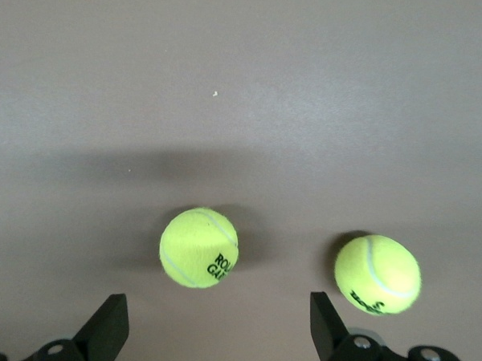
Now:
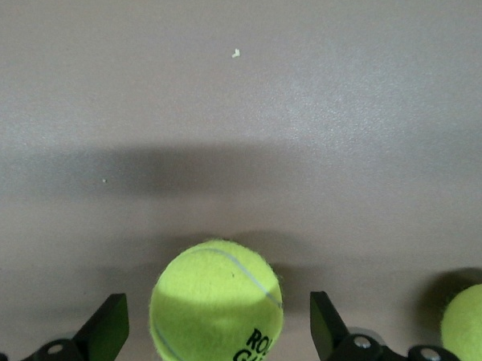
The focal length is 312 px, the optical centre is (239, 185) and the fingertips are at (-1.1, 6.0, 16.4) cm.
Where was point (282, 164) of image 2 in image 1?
[242, 163]
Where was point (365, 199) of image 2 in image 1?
[294, 186]
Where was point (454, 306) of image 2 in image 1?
[343, 251]
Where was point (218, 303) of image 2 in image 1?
[199, 238]
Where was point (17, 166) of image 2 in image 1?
[65, 162]
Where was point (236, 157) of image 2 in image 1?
[214, 158]
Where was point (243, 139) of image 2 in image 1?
[218, 146]
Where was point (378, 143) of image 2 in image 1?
[302, 151]
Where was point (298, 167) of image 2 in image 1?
[252, 165]
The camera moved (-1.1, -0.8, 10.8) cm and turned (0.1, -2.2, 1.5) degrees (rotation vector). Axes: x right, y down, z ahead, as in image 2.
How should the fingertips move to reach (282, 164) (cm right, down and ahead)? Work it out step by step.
Same point in image 1: (242, 163)
Lens distortion: small
With the camera's turn undone = (242, 163) rotated by (-0.1, 2.2, -1.5) degrees = (253, 163)
Disparity in x = 253 - 282 = -29 px
Pixels from centre = 253 - 239 = 14 px
Depth = (focal length * move right - pixels from centre * move ahead) / disparity = (312 * (-1.1) - 14 * 10.8) / (-29) = (-343.2 - 151.2) / (-29) = -494.4 / (-29) = 17.0 cm
Right of the camera = (x - centre x) * depth / focal length = (282 - 239) * 17.0 / 312 = 2.3 cm
Down from the camera = (y - centre y) * depth / focal length = (164 - 185) * 17.0 / 312 = -1.1 cm
Offset = (right, down, depth) - fingertips = (2.3, -1.1, 17.0) - (-1.1, 6.0, 16.4) = (3.4, -7.1, 0.6) cm
Would the fingertips close on that exact spot? no
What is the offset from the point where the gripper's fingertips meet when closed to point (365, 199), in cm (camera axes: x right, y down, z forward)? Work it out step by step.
Same point in image 1: (294, 186)
Lens distortion: small
With the camera's turn undone = (294, 186) rotated by (-0.1, 2.2, -1.5) degrees = (306, 185)
Disparity in x = 306 - 365 = -59 px
Pixels from centre = 306 - 239 = 67 px
Depth = (focal length * move right - pixels from centre * move ahead) / disparity = (312 * (-1.1) - 67 * 10.8) / (-59) = (-343.2 - 723.6) / (-59) = -1066.8 / (-59) = 18.1 cm
Right of the camera = (x - centre x) * depth / focal length = (365 - 239) * 18.1 / 312 = 7.3 cm
Down from the camera = (y - centre y) * depth / focal length = (199 - 185) * 18.1 / 312 = 0.8 cm
Offset = (right, down, depth) - fingertips = (7.3, 0.8, 18.1) - (-1.1, 6.0, 16.4) = (8.4, -5.2, 1.7) cm
Would the fingertips close on that exact spot? no
